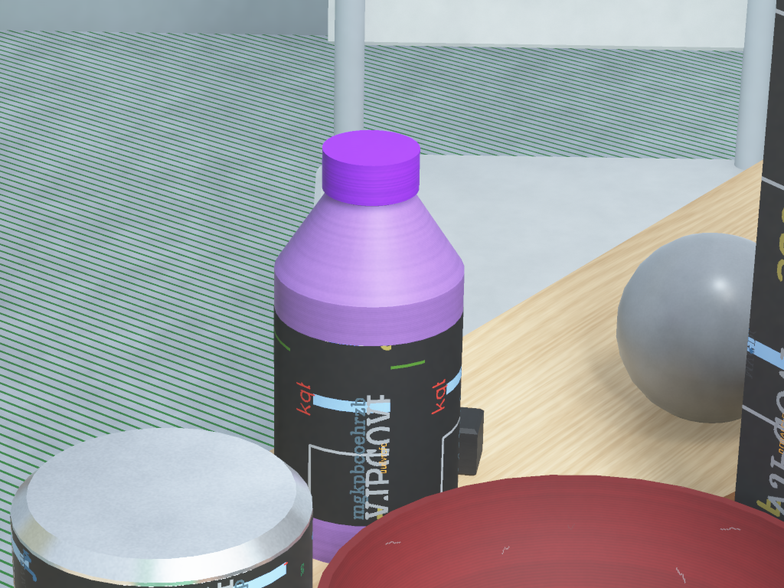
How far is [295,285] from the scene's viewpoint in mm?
782

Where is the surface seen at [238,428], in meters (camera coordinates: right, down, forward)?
(-0.174, 0.153, 2.911)

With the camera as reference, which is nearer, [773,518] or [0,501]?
[773,518]

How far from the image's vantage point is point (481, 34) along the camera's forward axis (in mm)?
2373

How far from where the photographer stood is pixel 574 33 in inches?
93.41

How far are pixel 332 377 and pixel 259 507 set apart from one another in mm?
166

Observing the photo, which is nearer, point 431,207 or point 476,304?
point 476,304

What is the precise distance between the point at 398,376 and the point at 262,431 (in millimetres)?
2130

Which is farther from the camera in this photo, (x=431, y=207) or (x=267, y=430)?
(x=267, y=430)

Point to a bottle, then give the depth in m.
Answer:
(367, 341), 0.777 m

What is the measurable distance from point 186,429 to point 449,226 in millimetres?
1632

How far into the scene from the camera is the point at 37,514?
2.022ft

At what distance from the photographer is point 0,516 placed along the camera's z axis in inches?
107.07

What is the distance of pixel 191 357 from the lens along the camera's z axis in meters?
3.073

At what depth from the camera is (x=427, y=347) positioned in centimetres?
78.5

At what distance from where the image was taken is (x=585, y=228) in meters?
2.284

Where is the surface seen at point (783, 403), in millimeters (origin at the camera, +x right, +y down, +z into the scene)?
(114, 32, 749)

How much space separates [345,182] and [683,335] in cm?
15.4
